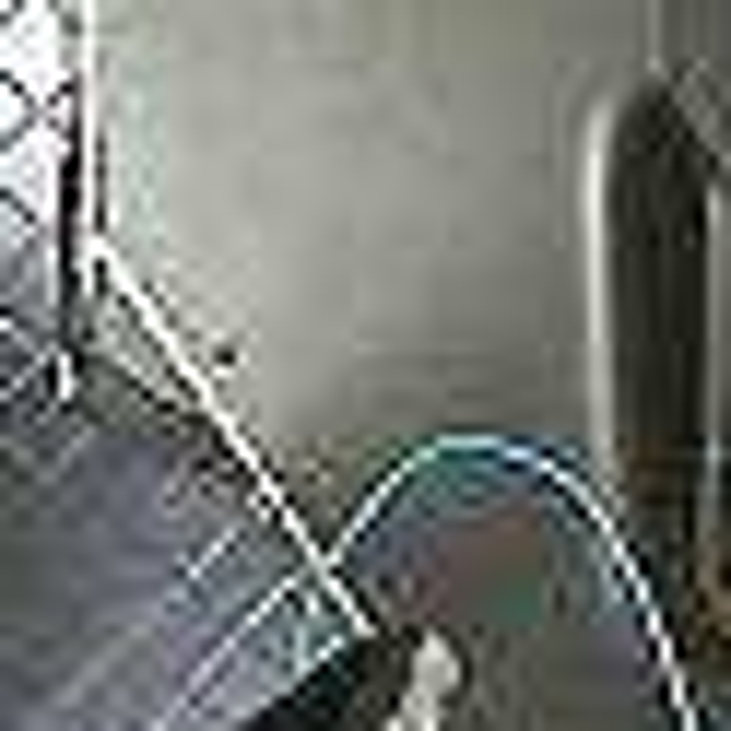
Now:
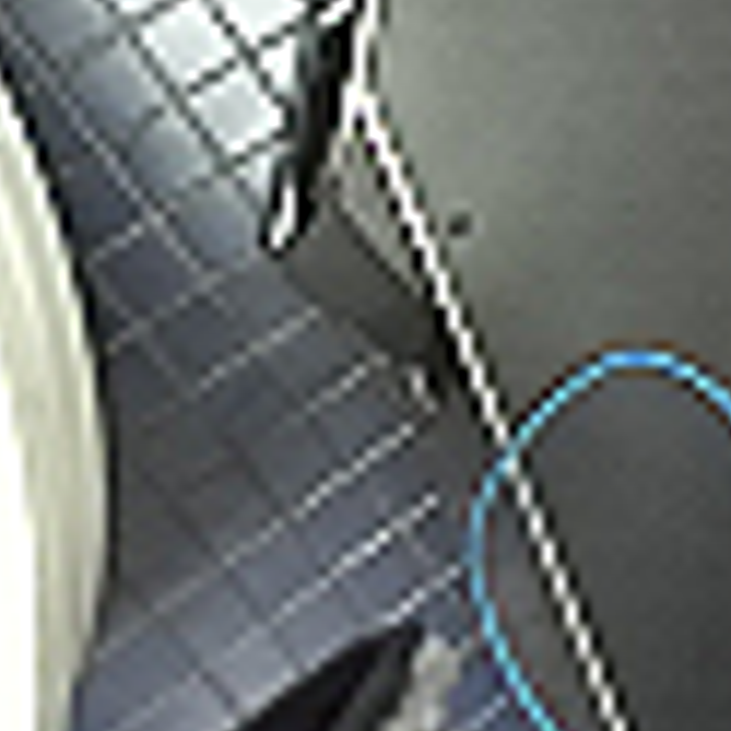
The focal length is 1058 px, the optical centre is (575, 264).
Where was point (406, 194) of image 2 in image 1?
[166, 333]
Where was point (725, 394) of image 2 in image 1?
[551, 465]
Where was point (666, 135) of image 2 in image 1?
[435, 209]
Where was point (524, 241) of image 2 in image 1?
[303, 351]
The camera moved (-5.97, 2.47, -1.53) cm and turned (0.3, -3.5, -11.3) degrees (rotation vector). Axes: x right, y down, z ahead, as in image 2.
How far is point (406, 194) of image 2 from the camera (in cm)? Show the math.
Same point in image 1: (166, 333)
Lens distortion: small
Corrected for the turn = (166, 333) rotated by (-0.3, 3.5, 11.3) degrees = (232, 263)
Disparity in x = 232 - 406 = -174 px
Pixels from centre = 232 - 575 = -343 px
Depth = (focal length · move right - pixels from centre · move ahead) / disparity = (1058 · (-5.97) - (-343) · (-1.53)) / (-174) = (-6316.26 - 524.79) / (-174) = -6841.05 / (-174) = 39.3 cm
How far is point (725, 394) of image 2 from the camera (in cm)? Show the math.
Same point in image 1: (551, 465)
Lens distortion: small
Corrected for the turn = (551, 465) rotated by (-0.3, 3.5, 11.3) degrees = (576, 468)
Disparity in x = 576 - 725 = -149 px
Pixels from centre = 576 - 575 = 1 px
Depth = (focal length · move right - pixels from centre · move ahead) / disparity = (1058 · (-5.97) - 1 · (-1.53)) / (-149) = (-6316.26 - (-1.53)) / (-149) = -6314.73 / (-149) = 42.4 cm
